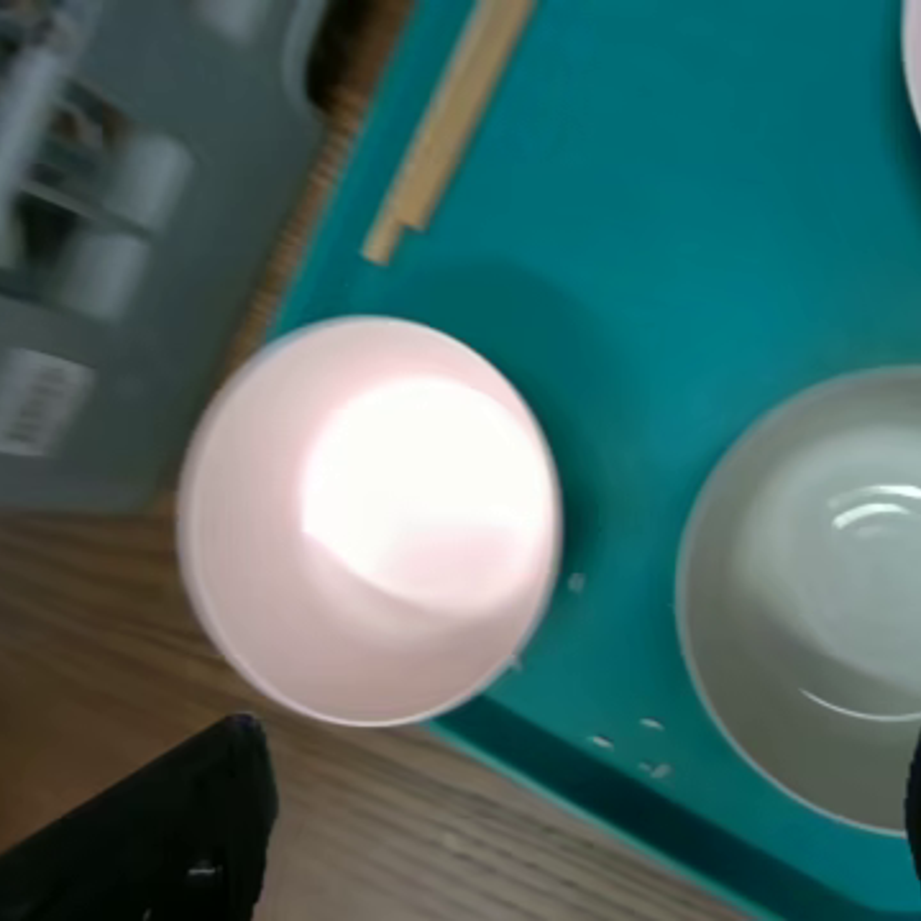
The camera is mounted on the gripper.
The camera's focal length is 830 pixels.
How much lateral travel brings the tool tip in line with the teal tray at column 704, row 244?
1.5 inches right.
How much more must the gripper move forward for its fingers to be level with the teal tray at column 704, row 244?
Roughly 8.3 inches.
Based on the wrist camera, what up or down move of the end effector aligns it with the teal tray at column 704, row 244?
0.8 inches up.
